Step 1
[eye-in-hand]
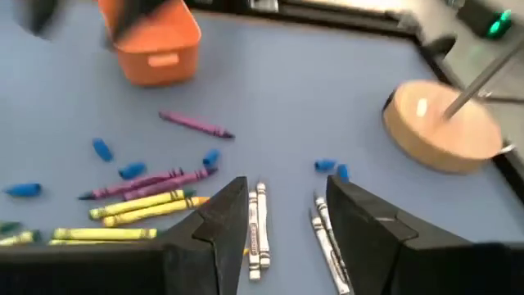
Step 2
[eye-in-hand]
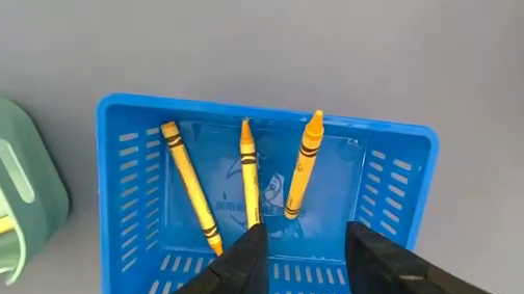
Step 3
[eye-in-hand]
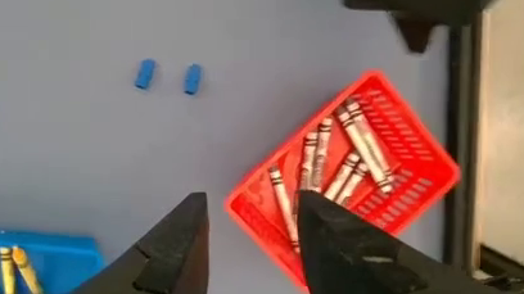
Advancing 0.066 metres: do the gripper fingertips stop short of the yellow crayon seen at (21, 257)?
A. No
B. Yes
B
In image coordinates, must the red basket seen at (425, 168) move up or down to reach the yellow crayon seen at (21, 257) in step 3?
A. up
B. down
B
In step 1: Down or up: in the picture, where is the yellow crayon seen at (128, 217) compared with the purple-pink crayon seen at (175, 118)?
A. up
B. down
B
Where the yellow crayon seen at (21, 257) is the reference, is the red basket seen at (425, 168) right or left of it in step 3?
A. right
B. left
A
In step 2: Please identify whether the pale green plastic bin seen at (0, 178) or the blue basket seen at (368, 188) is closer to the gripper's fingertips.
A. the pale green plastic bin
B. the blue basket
B
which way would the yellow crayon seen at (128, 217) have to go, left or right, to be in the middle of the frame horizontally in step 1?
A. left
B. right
B
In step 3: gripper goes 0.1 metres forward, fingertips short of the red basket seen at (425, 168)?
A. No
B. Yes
B
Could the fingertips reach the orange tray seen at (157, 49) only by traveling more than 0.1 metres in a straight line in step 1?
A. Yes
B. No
A
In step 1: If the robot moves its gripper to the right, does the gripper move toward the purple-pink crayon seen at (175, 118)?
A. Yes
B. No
B
